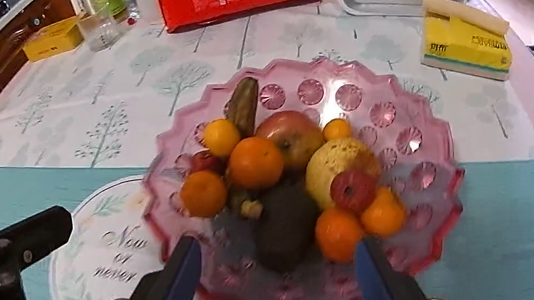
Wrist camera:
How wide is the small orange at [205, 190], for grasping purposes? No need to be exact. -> 4 centimetres
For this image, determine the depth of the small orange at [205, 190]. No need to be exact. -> 27 centimetres
